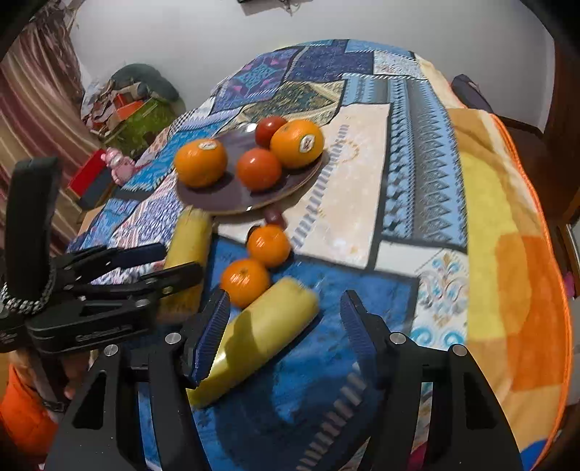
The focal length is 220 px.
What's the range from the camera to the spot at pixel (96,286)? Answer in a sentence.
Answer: That's 98 mm.
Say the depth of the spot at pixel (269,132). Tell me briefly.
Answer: Roughly 260 mm.
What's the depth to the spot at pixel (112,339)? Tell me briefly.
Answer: Close to 82 mm.
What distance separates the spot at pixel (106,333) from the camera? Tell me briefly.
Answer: Approximately 79 mm.
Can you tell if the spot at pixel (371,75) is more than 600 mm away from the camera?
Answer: no
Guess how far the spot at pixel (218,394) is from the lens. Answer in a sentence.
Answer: I'd say 114 mm.
